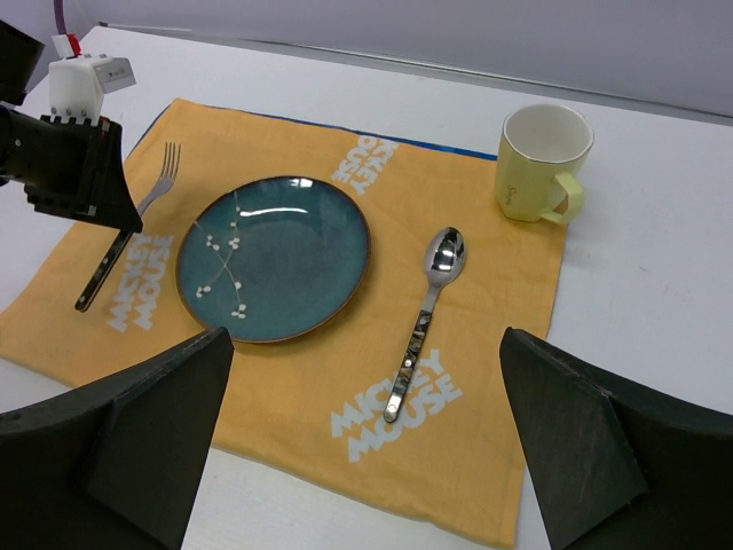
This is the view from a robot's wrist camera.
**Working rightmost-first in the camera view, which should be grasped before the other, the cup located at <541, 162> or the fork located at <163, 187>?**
the cup

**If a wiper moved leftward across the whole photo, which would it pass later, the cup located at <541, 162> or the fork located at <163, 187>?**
the fork

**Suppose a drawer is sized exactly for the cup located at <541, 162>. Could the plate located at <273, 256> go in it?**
no

